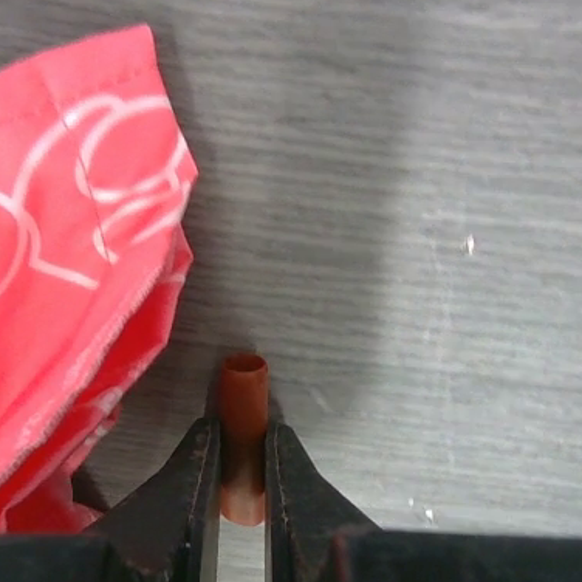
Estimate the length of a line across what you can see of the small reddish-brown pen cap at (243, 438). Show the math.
Actual size ≈ 4.3 cm
Opposite edges: (243, 353), (243, 523)
Apparent size = 523 - 353 = 170 px
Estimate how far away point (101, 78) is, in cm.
10.0
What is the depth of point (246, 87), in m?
0.115
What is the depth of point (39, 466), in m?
0.118
